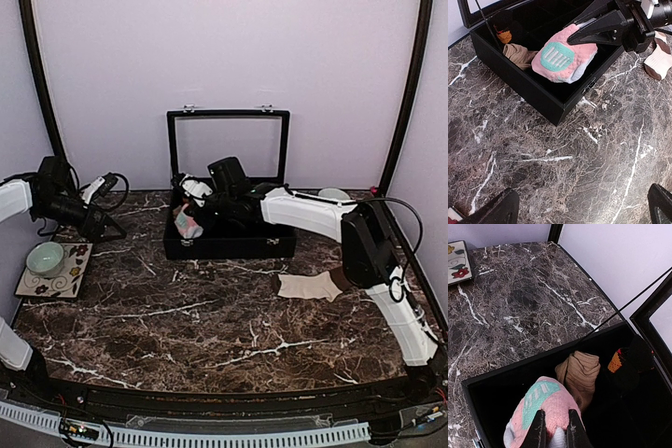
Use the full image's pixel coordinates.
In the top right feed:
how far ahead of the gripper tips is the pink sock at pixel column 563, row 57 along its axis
16.7 centimeters

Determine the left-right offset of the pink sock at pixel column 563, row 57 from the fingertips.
left: 2.7 centimeters

